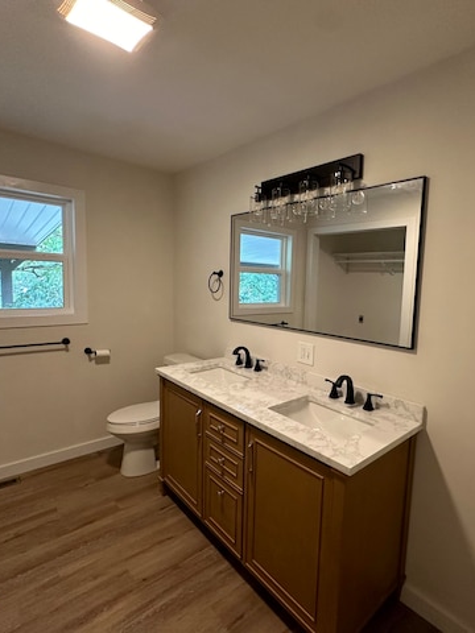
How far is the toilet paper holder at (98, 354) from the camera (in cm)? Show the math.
Edge pixels: (84, 353), (110, 353)
Physical span: about 22.6 cm
Span in the image = 110 - 84 = 26 px
Focal length: about 330 px
Depth = focal length * physical span / span in the image = 330 * 22.6 / 26 = 286.8 cm
